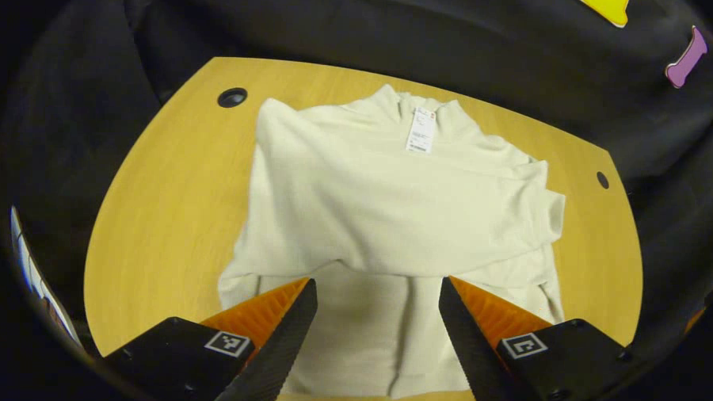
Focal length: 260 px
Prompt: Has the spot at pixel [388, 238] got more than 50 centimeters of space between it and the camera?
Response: No

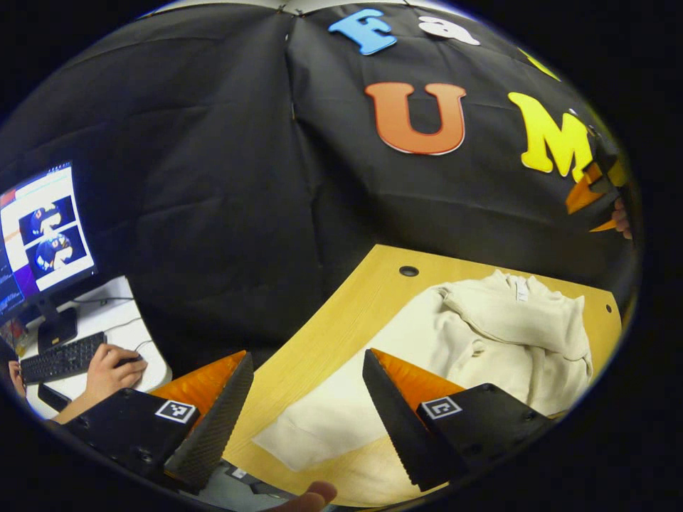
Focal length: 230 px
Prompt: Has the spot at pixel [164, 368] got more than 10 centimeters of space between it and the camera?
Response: Yes

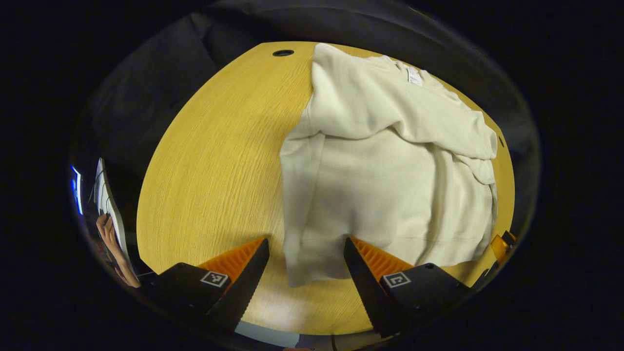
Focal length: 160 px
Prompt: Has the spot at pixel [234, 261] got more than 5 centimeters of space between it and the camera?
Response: Yes

